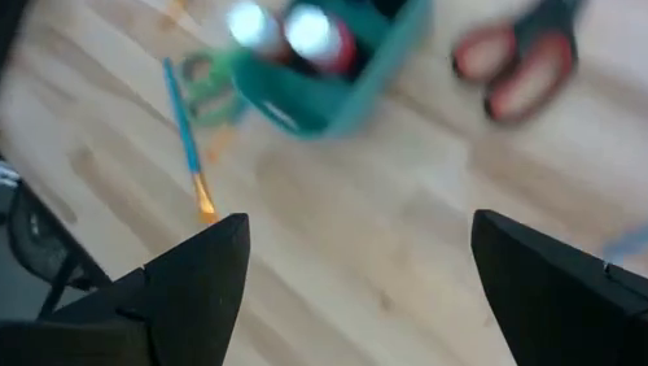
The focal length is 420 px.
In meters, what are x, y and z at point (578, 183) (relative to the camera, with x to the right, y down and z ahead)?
(0.168, 0.000, 0.272)

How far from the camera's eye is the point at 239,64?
319 mm

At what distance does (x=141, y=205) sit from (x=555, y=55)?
402 millimetres

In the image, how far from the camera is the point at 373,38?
1.080 ft

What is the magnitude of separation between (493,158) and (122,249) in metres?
0.386

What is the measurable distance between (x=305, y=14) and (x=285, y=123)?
8.8 centimetres

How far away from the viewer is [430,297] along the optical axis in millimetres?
315

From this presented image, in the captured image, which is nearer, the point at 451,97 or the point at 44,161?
the point at 451,97

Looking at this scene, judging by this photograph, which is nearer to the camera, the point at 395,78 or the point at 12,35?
the point at 395,78

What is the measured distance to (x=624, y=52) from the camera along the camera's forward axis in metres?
0.259

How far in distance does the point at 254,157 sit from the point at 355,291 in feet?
0.483

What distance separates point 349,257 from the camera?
34.4 cm

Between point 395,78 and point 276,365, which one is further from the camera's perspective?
point 276,365

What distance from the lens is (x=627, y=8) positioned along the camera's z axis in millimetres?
258

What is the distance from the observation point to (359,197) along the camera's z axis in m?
0.340

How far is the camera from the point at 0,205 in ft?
6.732

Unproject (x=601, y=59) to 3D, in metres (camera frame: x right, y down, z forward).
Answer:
(0.181, -0.081, 0.264)

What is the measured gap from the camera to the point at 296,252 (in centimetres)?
36.6

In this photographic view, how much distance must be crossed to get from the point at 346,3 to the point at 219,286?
307 millimetres

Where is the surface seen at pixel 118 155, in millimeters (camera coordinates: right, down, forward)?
(-226, -31, 463)

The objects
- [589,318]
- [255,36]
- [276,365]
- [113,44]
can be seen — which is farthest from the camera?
[113,44]

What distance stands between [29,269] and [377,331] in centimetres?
110.8

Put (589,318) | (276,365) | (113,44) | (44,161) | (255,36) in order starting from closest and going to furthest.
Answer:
(589,318)
(255,36)
(276,365)
(113,44)
(44,161)
